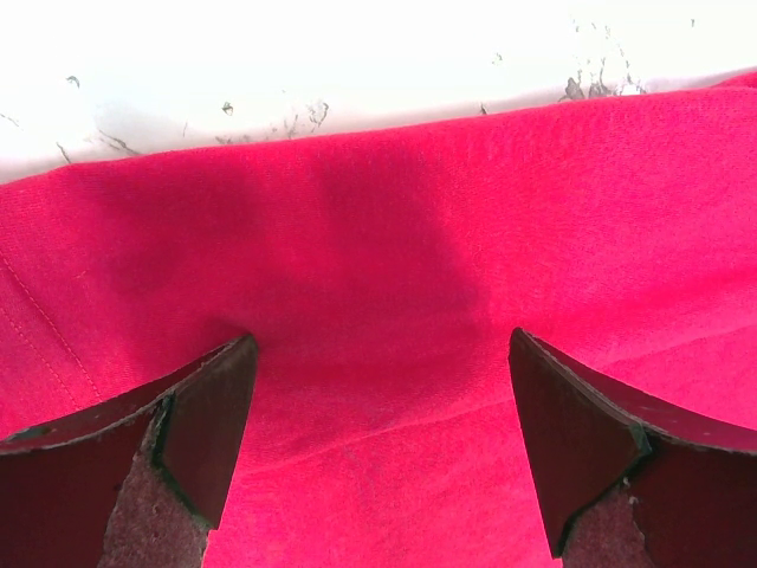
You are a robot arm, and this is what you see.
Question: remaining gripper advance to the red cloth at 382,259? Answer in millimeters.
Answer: 16 millimeters

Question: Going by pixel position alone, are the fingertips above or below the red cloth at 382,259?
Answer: below

